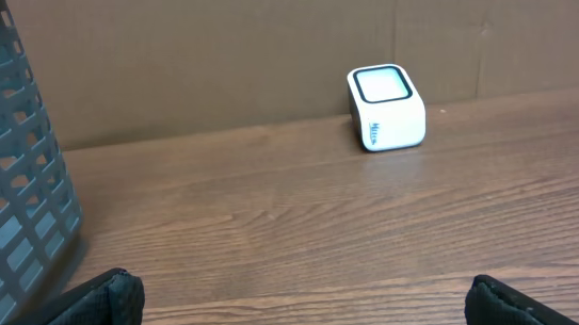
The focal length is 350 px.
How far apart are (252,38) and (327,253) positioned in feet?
1.251

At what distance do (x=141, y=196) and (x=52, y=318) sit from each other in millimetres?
436

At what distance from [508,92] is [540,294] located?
446mm

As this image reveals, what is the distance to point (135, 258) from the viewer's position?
0.365 m

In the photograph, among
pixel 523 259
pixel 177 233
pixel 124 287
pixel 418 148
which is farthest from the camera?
pixel 418 148

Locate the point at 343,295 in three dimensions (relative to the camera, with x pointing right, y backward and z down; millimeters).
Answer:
(46, -287, 112)

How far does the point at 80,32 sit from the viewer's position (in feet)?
1.858

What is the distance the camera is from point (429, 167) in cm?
43.4

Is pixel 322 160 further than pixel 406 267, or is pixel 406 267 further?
pixel 322 160

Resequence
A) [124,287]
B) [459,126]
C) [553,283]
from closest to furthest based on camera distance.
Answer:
[124,287]
[553,283]
[459,126]

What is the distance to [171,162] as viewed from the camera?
1.798 feet

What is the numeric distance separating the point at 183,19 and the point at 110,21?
11.8 cm

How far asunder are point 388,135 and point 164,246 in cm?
31.1

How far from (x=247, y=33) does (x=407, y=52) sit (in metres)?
0.263

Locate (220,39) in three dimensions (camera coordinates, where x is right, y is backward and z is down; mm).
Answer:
(-112, -566, -198)

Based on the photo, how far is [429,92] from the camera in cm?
59.8

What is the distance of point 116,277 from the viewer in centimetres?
8.9

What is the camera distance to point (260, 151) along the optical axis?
1.763ft

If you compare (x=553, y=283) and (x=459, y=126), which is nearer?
(x=553, y=283)

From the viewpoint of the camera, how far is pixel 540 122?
1.622 ft

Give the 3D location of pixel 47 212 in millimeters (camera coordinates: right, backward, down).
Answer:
(-221, -320, 46)

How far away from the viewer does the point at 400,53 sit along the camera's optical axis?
0.567m

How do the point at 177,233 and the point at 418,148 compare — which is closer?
the point at 177,233
